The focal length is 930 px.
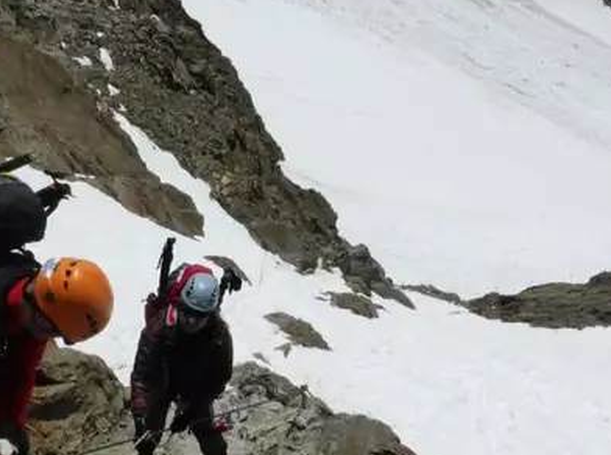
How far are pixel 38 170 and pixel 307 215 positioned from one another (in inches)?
338

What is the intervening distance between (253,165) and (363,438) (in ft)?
48.3

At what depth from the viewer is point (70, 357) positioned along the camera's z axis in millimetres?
7366

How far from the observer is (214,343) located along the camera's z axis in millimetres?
6568

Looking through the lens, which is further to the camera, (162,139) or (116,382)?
(162,139)

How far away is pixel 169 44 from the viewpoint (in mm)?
22604

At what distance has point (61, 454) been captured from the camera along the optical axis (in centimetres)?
653

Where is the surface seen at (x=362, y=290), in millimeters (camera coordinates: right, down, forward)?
(1106, 1237, 18136)

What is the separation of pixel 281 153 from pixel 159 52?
4385 millimetres

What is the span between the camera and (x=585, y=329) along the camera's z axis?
60.9ft

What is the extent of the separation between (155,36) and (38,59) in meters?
5.11

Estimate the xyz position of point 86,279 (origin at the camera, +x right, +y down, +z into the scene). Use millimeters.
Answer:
(-917, 219, 3858)

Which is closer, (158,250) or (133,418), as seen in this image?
(133,418)

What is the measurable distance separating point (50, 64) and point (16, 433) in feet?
47.2

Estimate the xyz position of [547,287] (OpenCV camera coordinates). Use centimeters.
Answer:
(632, 158, 2438)

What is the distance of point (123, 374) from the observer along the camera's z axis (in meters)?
9.30

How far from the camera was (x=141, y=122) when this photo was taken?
19.6 m

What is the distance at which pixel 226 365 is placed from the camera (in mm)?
6617

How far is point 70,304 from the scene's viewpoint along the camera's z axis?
12.6ft

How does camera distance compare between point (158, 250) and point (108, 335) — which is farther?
point (158, 250)

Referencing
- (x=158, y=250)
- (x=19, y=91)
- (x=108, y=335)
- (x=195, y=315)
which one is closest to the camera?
(x=195, y=315)

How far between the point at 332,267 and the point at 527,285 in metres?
9.23

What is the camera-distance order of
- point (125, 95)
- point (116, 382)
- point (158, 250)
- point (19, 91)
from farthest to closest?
1. point (125, 95)
2. point (19, 91)
3. point (158, 250)
4. point (116, 382)
